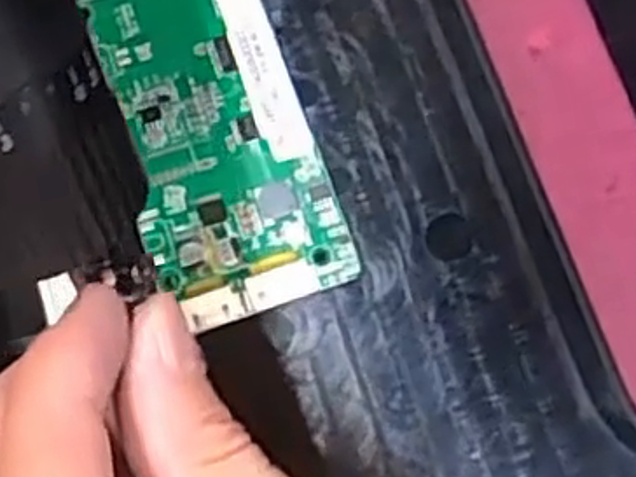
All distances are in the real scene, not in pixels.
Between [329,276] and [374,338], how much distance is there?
0.019 m

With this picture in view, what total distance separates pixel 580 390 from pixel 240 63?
0.112m

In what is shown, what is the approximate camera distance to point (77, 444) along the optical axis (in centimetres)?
14.9

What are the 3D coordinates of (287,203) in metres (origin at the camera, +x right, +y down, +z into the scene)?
(-0.007, -0.009, 0.268)

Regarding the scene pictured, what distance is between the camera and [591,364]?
26.7cm

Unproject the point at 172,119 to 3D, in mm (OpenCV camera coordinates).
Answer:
(-36, -29, 270)

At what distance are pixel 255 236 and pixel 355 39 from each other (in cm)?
5.9

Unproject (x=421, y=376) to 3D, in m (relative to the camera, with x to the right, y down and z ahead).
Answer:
(0.024, 0.032, 0.269)

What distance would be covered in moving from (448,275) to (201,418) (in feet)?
0.370

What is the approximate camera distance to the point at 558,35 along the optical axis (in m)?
0.288

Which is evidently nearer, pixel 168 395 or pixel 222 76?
pixel 168 395

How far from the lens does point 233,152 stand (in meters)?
0.269

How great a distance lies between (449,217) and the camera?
0.901ft

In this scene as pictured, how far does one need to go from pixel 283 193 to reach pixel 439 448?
70 millimetres

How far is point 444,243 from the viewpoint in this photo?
0.274 metres

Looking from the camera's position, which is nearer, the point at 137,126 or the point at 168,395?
the point at 168,395

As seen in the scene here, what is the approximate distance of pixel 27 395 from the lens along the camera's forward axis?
15.5 cm

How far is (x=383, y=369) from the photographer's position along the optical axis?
0.882 ft

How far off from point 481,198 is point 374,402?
0.184 feet

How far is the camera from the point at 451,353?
27.0 cm

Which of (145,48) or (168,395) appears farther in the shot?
(145,48)
